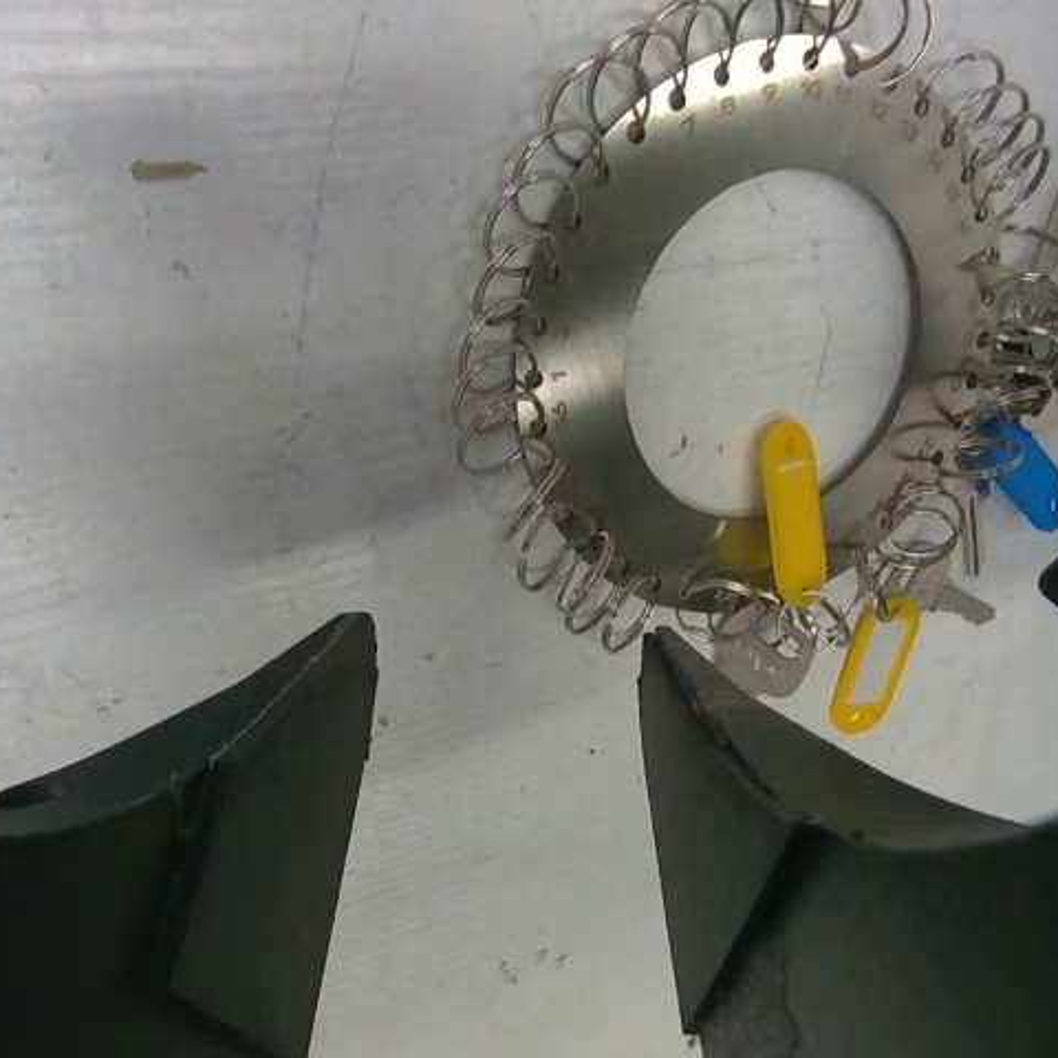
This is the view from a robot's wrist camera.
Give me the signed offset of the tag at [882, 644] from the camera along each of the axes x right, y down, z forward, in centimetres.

(10.9, 3.3, 27.0)

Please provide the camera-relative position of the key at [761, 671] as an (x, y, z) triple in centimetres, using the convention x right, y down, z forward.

(6.5, 3.8, 24.8)

